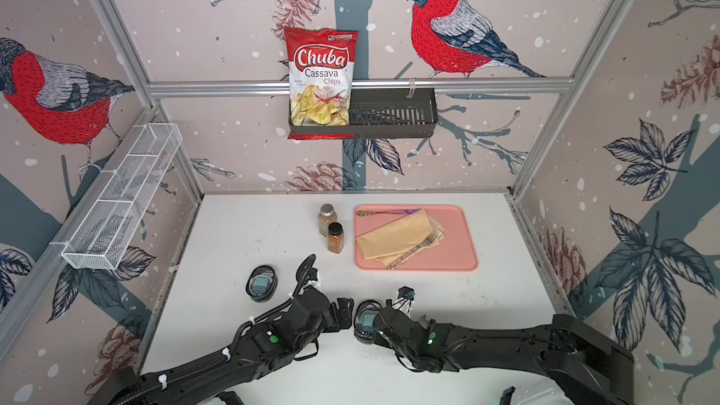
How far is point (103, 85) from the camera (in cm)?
80.6
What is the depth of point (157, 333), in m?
0.90
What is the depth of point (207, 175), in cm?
121.2
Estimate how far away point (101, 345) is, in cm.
78.3
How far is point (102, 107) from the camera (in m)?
0.81
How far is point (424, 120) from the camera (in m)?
0.95
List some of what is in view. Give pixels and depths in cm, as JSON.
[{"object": "clear pouch black zipper", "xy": [261, 283], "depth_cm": 96.9}, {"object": "teal charger plug", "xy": [260, 285], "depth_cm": 95.7}, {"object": "yellow folded napkin", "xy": [390, 236], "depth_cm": 109.2}, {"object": "aluminium frame rail", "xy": [155, 87], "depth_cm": 93.9}, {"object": "Chuba cassava chips bag", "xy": [320, 70], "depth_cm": 83.9}, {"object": "pink tray", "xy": [388, 236], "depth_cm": 109.2}]
